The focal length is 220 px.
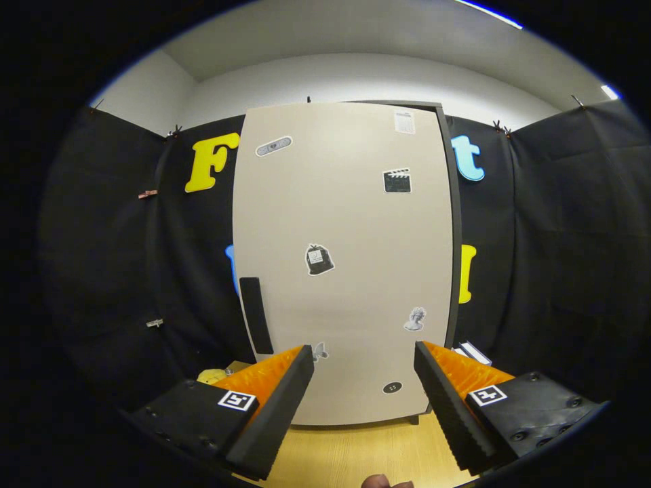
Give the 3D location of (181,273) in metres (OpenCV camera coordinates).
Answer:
(-0.635, 0.134, 0.813)

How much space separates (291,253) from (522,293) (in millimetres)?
1091

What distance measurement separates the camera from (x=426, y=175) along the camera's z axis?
0.296 m

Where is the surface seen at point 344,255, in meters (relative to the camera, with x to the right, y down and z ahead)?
(0.025, 0.018, 0.292)

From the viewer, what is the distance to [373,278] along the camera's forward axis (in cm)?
29.4

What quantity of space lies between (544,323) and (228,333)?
1405 mm

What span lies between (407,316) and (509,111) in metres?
1.486

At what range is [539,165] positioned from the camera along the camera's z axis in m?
0.603

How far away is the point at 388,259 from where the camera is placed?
295 millimetres

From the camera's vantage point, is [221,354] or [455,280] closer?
[455,280]

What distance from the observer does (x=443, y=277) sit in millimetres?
299

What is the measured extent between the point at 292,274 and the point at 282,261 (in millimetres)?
23

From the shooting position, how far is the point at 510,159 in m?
0.774

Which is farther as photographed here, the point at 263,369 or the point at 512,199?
the point at 512,199

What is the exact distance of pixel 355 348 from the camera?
0.294 m

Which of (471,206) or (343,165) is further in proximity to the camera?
(471,206)

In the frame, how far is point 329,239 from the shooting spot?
29.1 centimetres

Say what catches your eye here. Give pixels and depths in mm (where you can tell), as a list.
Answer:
- ceiling light strip [490, 13]
- cabinet door [346, 264]: 292 mm
- black cloth [566, 236]
